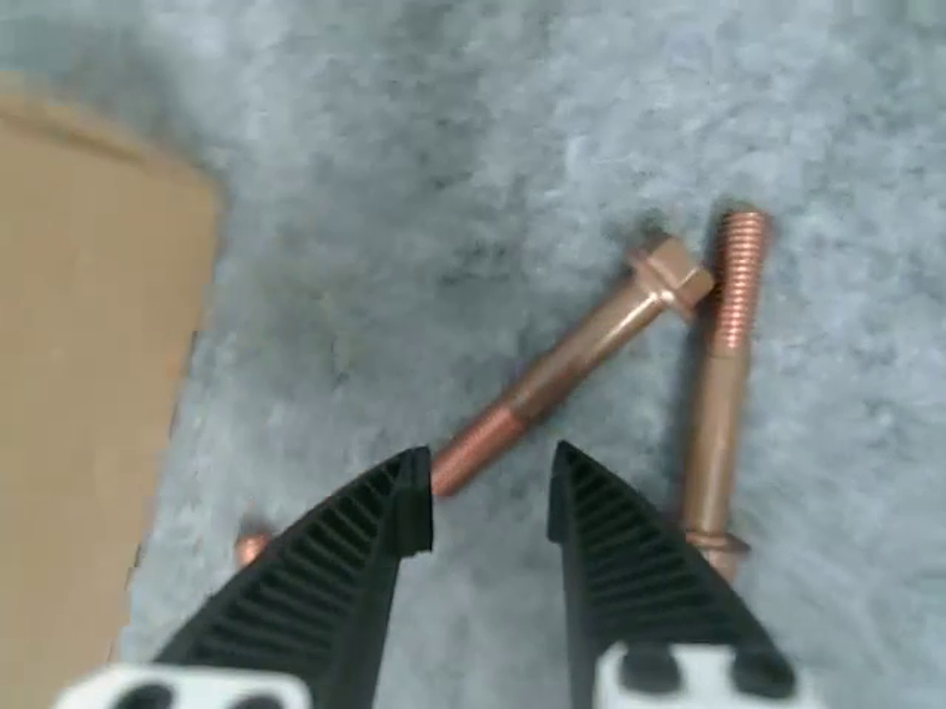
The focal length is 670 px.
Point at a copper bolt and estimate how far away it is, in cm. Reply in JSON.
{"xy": [671, 281], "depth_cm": 11.5}
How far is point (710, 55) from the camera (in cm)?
11.9
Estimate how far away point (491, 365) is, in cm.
14.0
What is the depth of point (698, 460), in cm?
12.7
